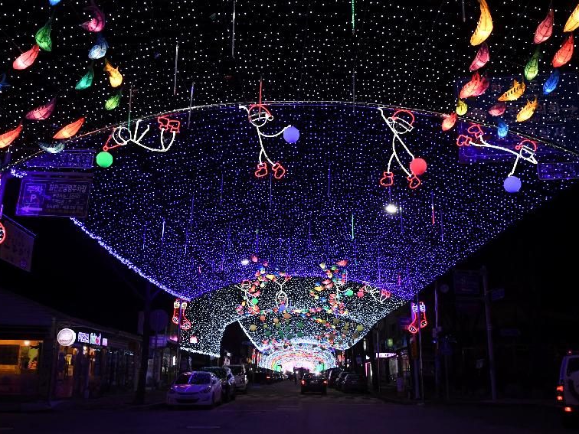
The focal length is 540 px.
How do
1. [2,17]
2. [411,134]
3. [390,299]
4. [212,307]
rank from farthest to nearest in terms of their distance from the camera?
[212,307] > [390,299] > [411,134] > [2,17]

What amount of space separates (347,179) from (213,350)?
45670 millimetres

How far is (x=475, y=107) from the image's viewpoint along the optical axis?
1109 cm

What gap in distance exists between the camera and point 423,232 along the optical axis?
2339 cm

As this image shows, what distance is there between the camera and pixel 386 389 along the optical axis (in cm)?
4332

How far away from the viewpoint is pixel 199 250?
28.3 metres

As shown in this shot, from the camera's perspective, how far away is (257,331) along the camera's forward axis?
69.1m

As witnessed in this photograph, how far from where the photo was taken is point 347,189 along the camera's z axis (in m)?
19.5

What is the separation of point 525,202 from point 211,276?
2300 centimetres

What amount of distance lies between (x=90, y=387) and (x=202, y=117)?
59.9 ft

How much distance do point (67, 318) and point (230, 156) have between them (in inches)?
464

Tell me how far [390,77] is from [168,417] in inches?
440

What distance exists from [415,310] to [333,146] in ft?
49.4

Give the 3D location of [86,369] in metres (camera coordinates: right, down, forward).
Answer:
(-9.96, 7.47, 26.29)

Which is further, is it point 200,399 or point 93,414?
point 200,399

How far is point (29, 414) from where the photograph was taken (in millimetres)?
15975

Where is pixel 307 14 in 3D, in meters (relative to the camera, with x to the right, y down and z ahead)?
(0.33, -3.73, 9.90)

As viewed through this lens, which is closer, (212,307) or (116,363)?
(116,363)

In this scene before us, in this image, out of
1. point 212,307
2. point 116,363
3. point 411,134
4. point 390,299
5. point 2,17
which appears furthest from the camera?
point 212,307

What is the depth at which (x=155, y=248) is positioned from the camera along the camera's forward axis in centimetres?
2683

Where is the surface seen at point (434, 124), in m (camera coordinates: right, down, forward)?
(3.87, -2.47, 14.28)

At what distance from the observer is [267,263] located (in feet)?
114

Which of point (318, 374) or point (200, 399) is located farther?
point (318, 374)
